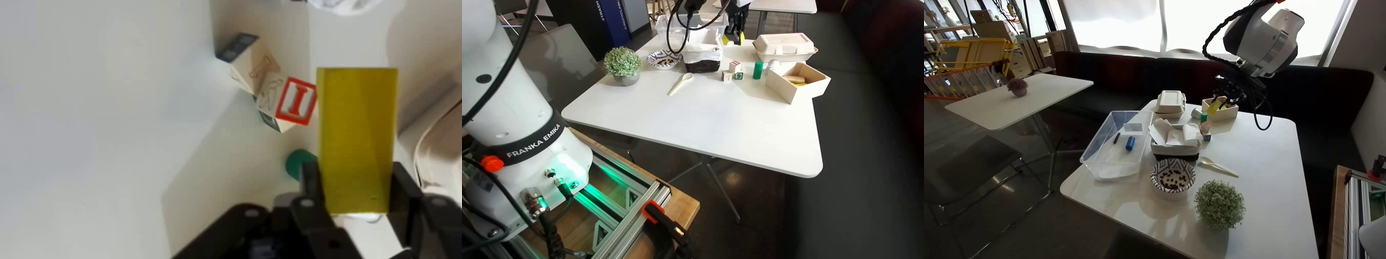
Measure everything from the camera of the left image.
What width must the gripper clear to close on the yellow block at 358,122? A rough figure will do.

About 3cm

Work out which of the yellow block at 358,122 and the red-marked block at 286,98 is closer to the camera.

The yellow block

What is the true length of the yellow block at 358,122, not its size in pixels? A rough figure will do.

About 6cm

